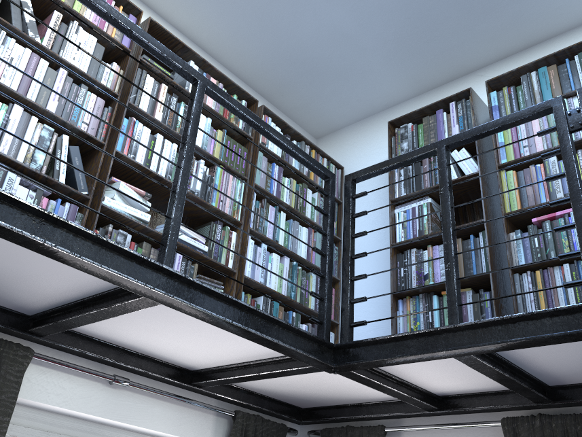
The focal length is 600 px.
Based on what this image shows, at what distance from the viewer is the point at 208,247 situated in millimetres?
3079

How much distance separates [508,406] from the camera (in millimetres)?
2822

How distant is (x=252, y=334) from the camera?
217 centimetres

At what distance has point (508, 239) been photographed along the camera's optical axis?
9.69ft

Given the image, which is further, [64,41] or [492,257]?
[492,257]

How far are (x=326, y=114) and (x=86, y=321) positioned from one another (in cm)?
263

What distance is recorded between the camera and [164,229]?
6.62ft

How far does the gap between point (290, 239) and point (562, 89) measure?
1.67 metres

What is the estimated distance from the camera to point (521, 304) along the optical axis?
2776 mm

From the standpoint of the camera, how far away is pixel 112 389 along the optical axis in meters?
2.73

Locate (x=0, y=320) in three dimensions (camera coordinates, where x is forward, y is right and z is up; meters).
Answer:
(2.36, -1.15, -0.40)

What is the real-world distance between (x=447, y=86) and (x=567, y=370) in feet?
6.84

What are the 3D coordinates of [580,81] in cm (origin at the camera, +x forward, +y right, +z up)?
(306, 146, 69)

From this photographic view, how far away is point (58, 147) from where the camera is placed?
252 centimetres

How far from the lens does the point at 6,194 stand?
5.11ft

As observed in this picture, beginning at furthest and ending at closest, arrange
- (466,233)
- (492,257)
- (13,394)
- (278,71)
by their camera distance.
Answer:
(278,71)
(466,233)
(492,257)
(13,394)

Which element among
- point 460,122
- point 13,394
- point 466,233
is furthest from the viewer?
point 460,122

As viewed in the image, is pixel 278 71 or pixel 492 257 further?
pixel 278 71

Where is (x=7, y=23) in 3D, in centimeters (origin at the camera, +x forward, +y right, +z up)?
(245, -119, 82)

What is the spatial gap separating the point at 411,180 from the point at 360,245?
61 cm

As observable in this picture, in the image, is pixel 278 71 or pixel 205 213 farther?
pixel 278 71

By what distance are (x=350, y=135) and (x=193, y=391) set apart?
221 centimetres

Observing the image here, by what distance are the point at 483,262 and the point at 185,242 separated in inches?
58.0
